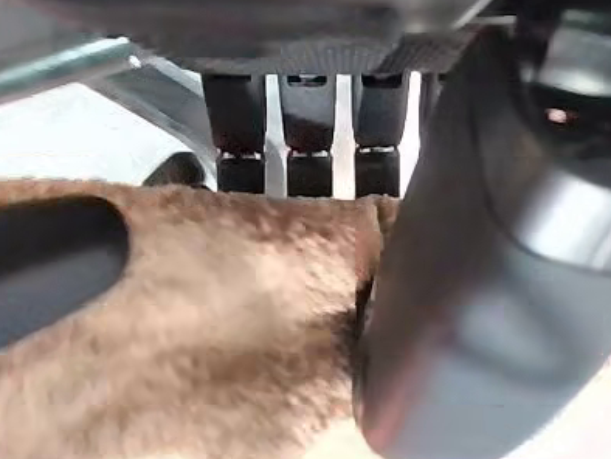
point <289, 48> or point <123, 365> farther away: point <123, 365>
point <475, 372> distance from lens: 71 mm
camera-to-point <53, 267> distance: 81 mm
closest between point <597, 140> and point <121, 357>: point <597, 140>
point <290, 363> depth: 110 mm
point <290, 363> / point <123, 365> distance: 37 mm
